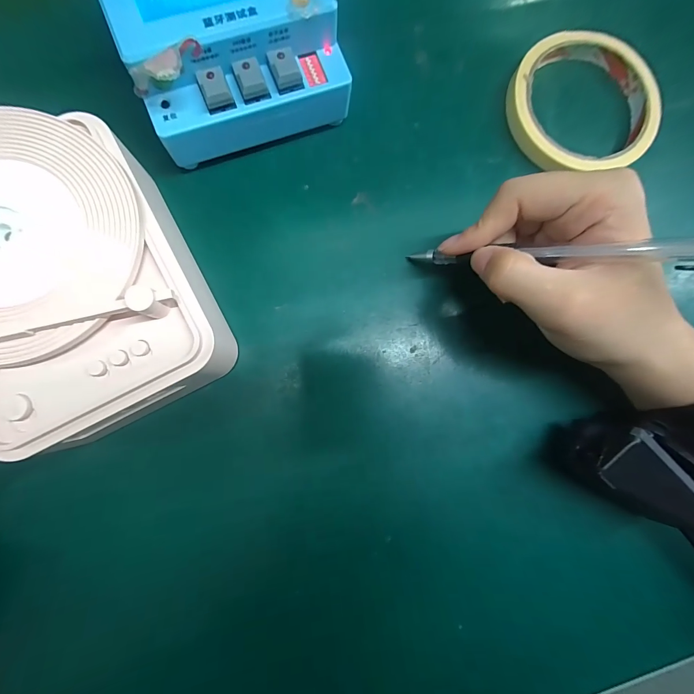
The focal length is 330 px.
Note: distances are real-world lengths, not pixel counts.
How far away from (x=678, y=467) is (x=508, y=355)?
0.321 feet

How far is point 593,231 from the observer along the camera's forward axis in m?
0.133

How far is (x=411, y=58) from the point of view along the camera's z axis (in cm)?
20.5

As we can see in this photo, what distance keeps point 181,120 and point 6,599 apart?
26.8 centimetres

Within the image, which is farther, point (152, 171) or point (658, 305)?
point (152, 171)

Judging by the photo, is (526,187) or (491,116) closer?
(526,187)

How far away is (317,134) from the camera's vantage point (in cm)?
19.6

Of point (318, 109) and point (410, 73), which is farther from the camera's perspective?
point (410, 73)

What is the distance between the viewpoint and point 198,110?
0.161 m

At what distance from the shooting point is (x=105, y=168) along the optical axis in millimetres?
140

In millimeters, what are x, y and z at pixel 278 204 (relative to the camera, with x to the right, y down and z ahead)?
(-43, -88, 204)

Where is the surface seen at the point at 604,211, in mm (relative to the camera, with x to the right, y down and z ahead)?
(100, -52, 128)

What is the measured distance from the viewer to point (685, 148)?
0.229m

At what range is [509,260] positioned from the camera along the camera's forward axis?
134mm

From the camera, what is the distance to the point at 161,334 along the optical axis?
13.6 cm

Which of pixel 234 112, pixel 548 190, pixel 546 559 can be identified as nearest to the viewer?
pixel 548 190

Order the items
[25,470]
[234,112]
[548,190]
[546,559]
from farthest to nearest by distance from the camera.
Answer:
1. [546,559]
2. [25,470]
3. [234,112]
4. [548,190]

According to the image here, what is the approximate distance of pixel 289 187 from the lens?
20.2cm

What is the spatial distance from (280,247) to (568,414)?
209 mm

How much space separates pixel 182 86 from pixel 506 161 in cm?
18.3

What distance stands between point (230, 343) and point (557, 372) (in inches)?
7.68

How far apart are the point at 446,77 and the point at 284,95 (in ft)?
0.361

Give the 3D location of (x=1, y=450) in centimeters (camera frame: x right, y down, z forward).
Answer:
(-12.9, 3.9, 12.4)
